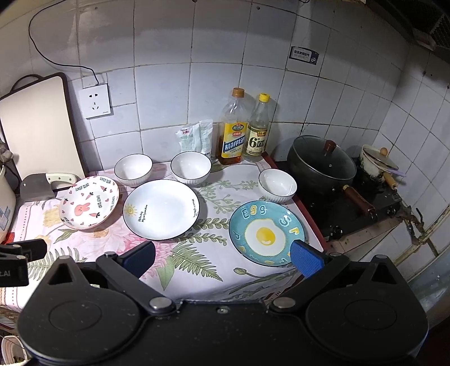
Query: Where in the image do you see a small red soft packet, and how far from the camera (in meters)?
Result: not in frame
Query: Give a pixel on the black pot, and its distance along the optical axis in meters.
Result: (323, 166), 0.607 meters
Query: Tell me how wide the white plate located at (161, 209) is.
Result: approx. 0.206 meters
Query: Where in the image do you see the packet, and how far from the camera (in meters)?
Result: (194, 138), 0.637 meters
